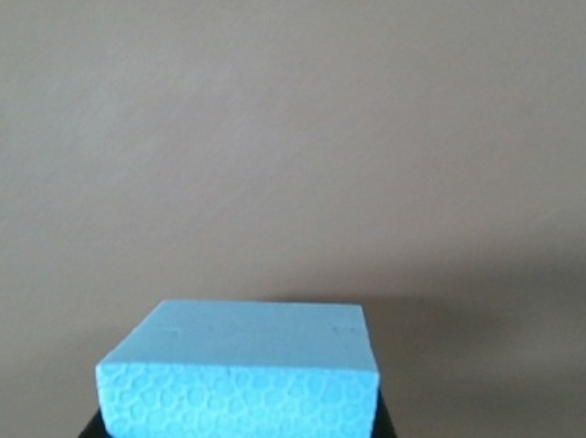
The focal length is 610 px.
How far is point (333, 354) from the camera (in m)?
0.14
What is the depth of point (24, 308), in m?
0.25
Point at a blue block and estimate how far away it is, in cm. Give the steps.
Position in the image: (241, 405)
Edges: (110, 434), (369, 434)
Apparent size = 369 - 110 = 259 px
Physical size ~ 5.4 cm
Depth = focal length * physical size / apparent size = 610 * 5.4 / 259 = 12.7 cm
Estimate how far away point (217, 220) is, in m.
0.25
